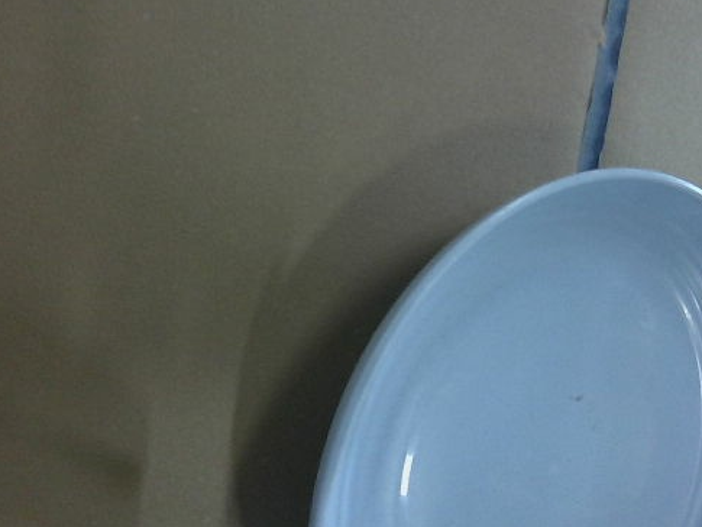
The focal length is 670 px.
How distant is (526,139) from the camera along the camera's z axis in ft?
0.691

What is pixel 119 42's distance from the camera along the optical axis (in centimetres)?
15.3

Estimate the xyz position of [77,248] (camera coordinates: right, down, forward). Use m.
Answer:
(-0.062, -0.003, 0.155)

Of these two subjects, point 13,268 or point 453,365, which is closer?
point 13,268

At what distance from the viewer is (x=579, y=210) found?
0.666 feet

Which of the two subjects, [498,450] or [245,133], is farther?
[498,450]

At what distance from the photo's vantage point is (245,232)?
172 millimetres

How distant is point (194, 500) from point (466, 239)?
9.6 cm

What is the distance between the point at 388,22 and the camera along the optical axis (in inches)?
7.25

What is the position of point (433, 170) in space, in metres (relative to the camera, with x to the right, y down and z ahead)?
(0.024, -0.027, 0.196)

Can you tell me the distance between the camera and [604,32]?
22.1 centimetres

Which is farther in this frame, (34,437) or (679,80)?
(679,80)

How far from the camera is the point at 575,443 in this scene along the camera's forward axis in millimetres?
230

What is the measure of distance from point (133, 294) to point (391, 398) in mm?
74

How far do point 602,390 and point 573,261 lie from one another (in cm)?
5.0

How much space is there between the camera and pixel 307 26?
0.174m

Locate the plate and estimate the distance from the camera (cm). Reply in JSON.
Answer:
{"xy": [581, 401], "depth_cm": 23.0}

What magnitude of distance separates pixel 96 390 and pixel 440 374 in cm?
9.5
